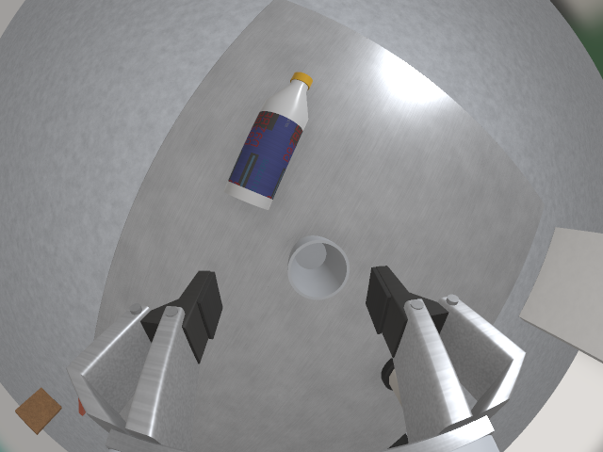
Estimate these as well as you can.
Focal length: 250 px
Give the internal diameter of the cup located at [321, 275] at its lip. Around 6.3 centimeters
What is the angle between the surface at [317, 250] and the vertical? Around 90 deg
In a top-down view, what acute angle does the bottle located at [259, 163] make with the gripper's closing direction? Around 66 deg
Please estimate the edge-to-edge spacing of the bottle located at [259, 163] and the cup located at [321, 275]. Around 5.7 centimeters
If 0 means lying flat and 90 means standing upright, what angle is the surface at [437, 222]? Around 0 deg
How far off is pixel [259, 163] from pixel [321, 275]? Around 17.0 centimeters
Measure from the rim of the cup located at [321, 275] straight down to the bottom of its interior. Around 9.3 centimeters
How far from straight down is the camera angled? Around 6 deg
